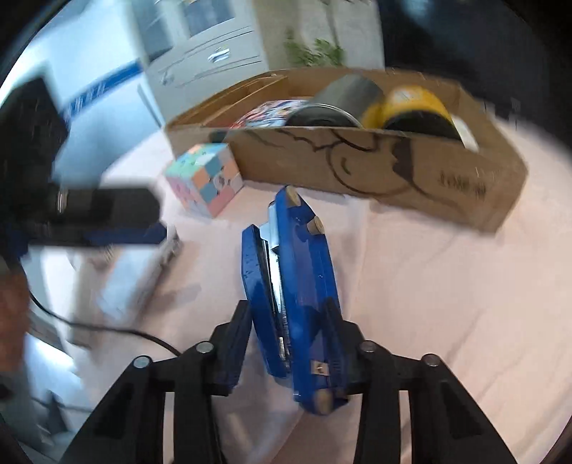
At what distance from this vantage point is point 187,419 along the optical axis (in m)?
0.041

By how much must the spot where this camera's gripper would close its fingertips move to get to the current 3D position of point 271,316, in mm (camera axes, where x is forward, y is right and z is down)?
(-18, -9, 1)

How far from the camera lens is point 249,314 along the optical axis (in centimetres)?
10.4

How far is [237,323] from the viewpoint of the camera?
0.090 m

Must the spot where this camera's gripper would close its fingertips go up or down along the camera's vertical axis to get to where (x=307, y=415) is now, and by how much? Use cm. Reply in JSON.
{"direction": "down", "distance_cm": 7.4}

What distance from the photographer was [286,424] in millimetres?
107

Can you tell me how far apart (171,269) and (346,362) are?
0.196 m

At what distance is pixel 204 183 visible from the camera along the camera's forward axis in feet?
0.695

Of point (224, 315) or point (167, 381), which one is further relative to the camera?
point (224, 315)

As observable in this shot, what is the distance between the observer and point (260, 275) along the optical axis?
125mm

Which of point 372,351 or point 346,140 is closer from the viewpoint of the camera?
point 372,351

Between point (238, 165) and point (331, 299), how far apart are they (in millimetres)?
202

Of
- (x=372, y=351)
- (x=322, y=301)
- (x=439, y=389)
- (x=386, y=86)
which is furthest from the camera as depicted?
(x=386, y=86)

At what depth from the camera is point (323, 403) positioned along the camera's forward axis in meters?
0.080

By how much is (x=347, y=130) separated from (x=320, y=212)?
8.5cm

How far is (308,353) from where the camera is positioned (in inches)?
3.50

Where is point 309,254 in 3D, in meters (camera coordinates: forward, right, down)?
(0.128, 0.014, 0.006)

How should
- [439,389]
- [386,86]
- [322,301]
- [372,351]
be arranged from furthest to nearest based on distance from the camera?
1. [386,86]
2. [322,301]
3. [372,351]
4. [439,389]

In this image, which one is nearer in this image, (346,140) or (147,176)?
(346,140)

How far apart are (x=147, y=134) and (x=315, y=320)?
5.602ft

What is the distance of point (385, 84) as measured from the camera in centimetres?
33.4

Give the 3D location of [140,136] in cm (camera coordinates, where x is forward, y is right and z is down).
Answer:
(123.7, -108.9, -81.2)

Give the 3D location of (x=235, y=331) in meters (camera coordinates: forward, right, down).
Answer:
(0.085, -0.021, 0.036)

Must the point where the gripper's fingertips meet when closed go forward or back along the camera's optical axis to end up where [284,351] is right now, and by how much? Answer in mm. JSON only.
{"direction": "back", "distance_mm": 27}

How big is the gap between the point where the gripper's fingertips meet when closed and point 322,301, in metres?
0.025

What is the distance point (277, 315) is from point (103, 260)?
0.277 m

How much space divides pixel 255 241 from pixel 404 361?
0.110 m
